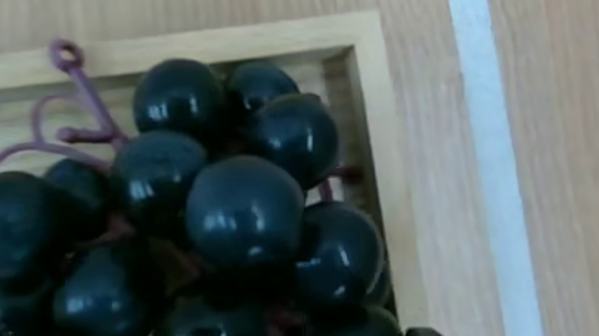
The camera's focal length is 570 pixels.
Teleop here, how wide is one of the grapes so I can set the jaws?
2.0 centimeters.

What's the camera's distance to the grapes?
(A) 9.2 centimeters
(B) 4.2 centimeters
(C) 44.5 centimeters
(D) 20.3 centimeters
A

